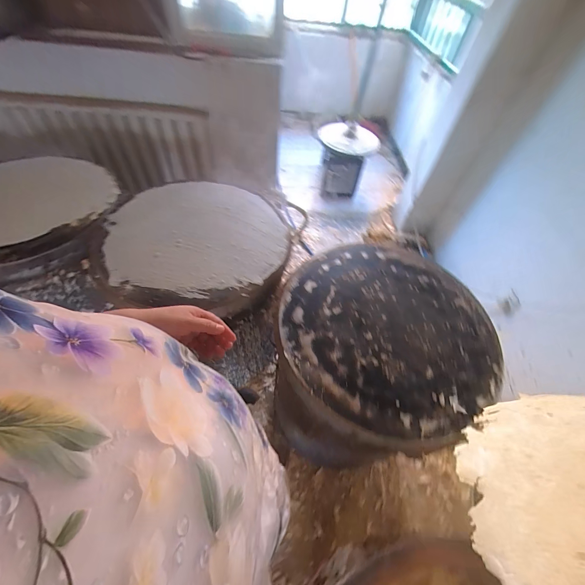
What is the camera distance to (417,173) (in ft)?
5.970

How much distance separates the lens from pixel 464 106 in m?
1.243

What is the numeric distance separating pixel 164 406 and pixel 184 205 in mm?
822

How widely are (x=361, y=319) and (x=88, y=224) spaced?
0.912 meters

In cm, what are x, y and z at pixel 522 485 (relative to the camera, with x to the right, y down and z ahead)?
(33.3, 28.0, 40.7)

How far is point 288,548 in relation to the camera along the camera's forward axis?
102.7 cm

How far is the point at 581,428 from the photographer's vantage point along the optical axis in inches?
18.25

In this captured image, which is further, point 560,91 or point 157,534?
point 560,91

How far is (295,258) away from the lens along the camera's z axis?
1.938 m

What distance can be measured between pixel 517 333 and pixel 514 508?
3.605 feet

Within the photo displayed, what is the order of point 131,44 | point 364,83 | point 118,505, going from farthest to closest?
point 364,83, point 131,44, point 118,505

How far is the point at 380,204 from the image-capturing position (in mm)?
2075

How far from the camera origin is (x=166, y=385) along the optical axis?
0.884ft

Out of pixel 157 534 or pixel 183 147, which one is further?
pixel 183 147

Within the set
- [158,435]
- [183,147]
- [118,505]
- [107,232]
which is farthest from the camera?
[183,147]

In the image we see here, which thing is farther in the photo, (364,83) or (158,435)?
(364,83)

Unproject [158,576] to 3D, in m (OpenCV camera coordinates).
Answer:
(-0.077, 0.162, 0.161)

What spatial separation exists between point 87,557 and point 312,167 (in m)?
2.651

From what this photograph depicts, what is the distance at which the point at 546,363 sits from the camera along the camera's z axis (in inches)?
44.05

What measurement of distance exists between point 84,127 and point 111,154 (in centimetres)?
19.1

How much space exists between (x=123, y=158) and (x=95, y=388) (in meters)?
2.041

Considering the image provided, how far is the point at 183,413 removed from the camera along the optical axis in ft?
0.841

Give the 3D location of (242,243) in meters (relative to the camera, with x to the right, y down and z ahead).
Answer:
(-0.159, -0.158, 0.894)
